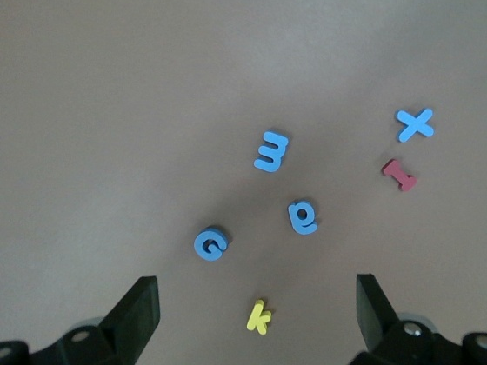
Input: Rotate this picture by 180°. Which side is the blue cross on relative to the blue letter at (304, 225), right or left?
Output: left
Input: Does moving the blue cross a short way to the left in the image take it farther from the blue letter?
Output: no
